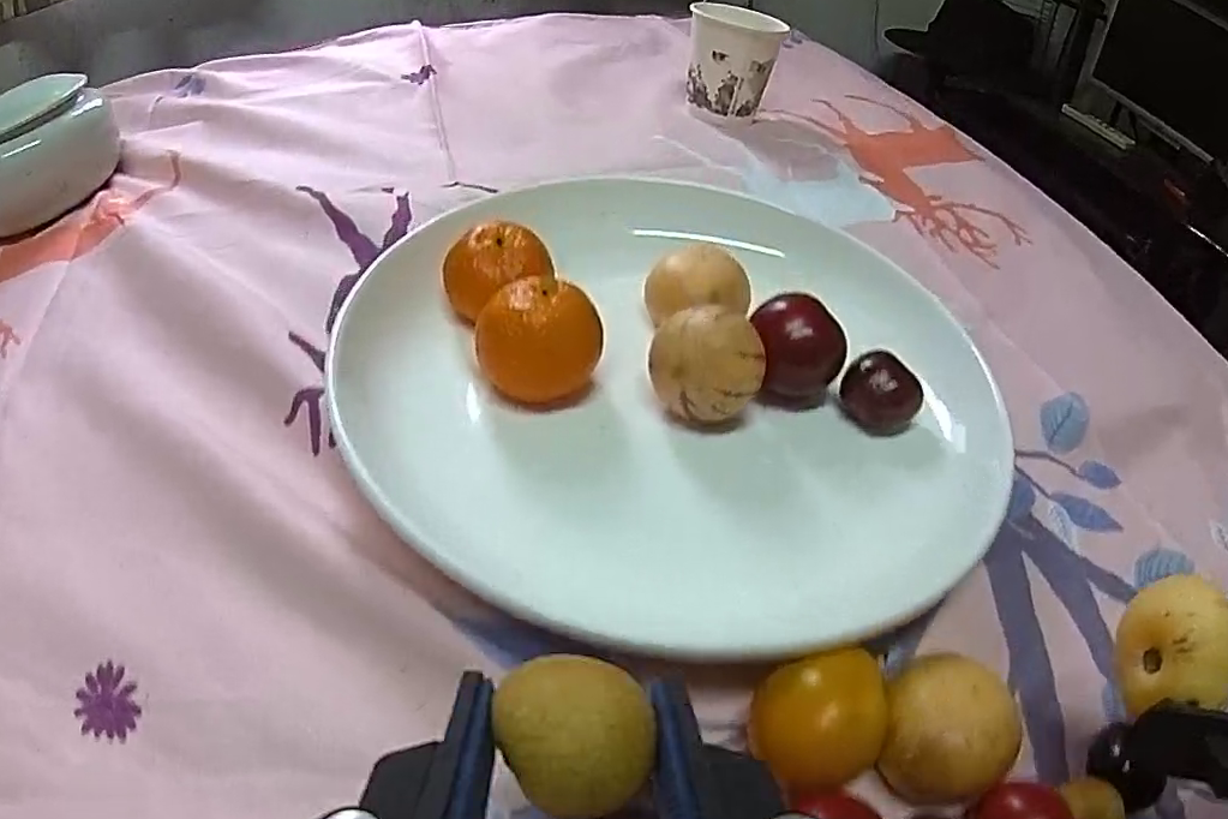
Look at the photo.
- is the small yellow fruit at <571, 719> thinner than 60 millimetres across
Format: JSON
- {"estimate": true}
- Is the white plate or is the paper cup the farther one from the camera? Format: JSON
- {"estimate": "paper cup"}
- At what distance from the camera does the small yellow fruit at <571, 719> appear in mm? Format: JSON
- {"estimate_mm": 108}
